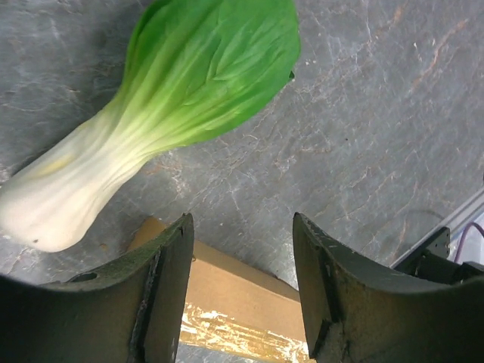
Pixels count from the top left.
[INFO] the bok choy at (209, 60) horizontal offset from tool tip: Left: 2.1 cm.
